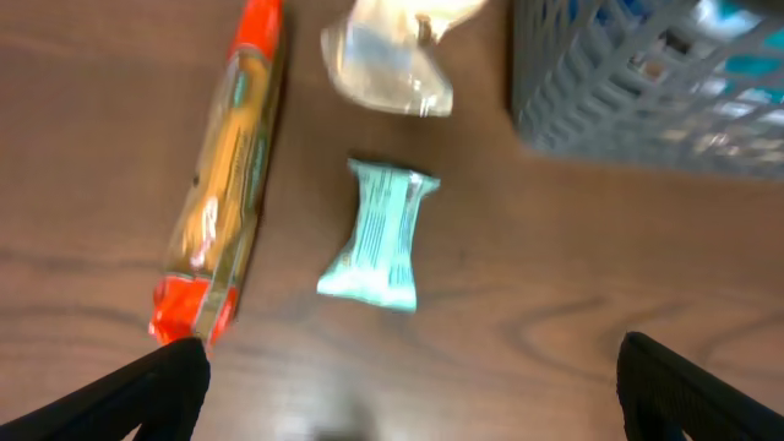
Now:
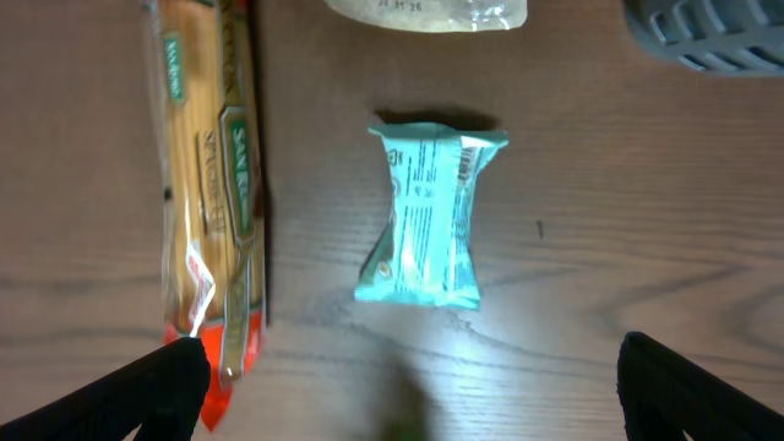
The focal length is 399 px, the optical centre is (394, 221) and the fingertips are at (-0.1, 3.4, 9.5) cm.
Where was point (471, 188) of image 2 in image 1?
[414, 208]
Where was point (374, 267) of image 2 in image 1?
[337, 260]
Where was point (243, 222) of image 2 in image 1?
[248, 203]
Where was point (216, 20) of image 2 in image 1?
[267, 77]
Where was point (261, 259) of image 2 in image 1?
[249, 246]
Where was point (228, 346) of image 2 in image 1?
[207, 306]
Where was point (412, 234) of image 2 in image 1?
[370, 233]
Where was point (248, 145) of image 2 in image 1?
[264, 154]
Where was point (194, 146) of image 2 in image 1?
[235, 136]
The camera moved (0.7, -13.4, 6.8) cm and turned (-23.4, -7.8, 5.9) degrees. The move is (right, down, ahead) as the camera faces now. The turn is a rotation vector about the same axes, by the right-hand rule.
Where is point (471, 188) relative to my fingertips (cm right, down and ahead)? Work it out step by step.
In image 1: (414, 208)
Lens distortion: small
With the camera's turn undone = (414, 208) rotated by (23.4, 7.8, -5.9) degrees = (464, 25)
Disparity in y = 25 − 188 = -163 px
Pixels from centre = 25 − 221 = -196 px
Depth = (focal length × move down − pixels from centre × move ahead) / disparity = (399 × (-13.4) − (-196) × 6.8) / (-163) = (-5346.6 − (-1332.8)) / (-163) = -4013.8 / (-163) = 24.6 cm
Right of the camera = (x − centre x) × depth / focal length = (471 − 394) × 24.6 / 399 = 4.7 cm
Down from the camera = (y − centre y) × depth / focal length = (188 − 221) × 24.6 / 399 = -2.0 cm
From the fingertips = (right, down, depth) − fingertips = (4.7, -2.0, 24.6) − (-0.1, 3.4, 9.5) = (4.8, -5.4, 15.1) cm
Between the fingers? no
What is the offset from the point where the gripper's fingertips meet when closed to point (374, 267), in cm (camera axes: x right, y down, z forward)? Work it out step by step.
In image 1: (337, 260)
Lens distortion: small
With the camera's turn undone = (337, 260) rotated by (23.4, 7.8, -5.9) degrees = (387, 96)
Disparity in y = 96 − 267 = -171 px
Pixels from centre = 96 − 221 = -125 px
Depth = (focal length × move down − pixels from centre × move ahead) / disparity = (399 × (-13.4) − (-125) × 6.8) / (-171) = (-5346.6 − (-850)) / (-171) = -4496.6 / (-171) = 26.3 cm
Right of the camera = (x − centre x) × depth / focal length = (374 − 394) × 26.3 / 399 = -1.3 cm
Down from the camera = (y − centre y) × depth / focal length = (267 − 221) × 26.3 / 399 = 3.0 cm
From the fingertips = (right, down, depth) − fingertips = (-1.3, 3.0, 26.3) − (-0.1, 3.4, 9.5) = (-1.2, -0.4, 16.8) cm
Between the fingers? no
